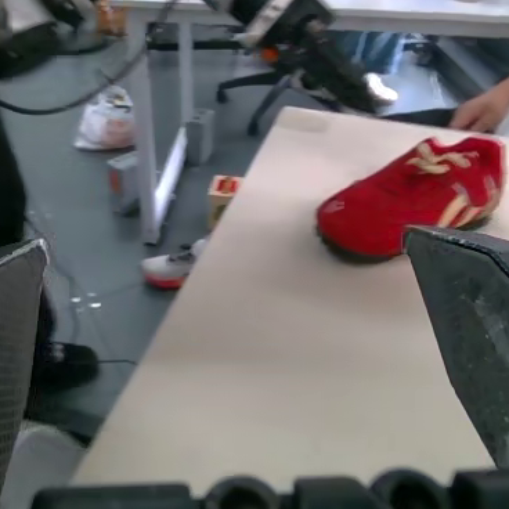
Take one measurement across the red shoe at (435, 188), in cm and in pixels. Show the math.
Physical size: about 15.3 cm
Edges: (318, 231), (503, 164)
Size in the image = sqrt((503 - 318)^2 + (231 - 164)^2) = 197 px
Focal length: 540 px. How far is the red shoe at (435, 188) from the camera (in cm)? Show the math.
Distance = focal length * physical size / size in the image = 540 * 15.3 / 197 = 41.9 cm
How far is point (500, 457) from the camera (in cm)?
7.3
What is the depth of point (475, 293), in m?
0.079
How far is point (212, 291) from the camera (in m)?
0.384
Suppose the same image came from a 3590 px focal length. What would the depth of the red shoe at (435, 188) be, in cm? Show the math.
Distance = focal length * physical size / size in the image = 3590 * 15.3 / 197 = 278.8 cm
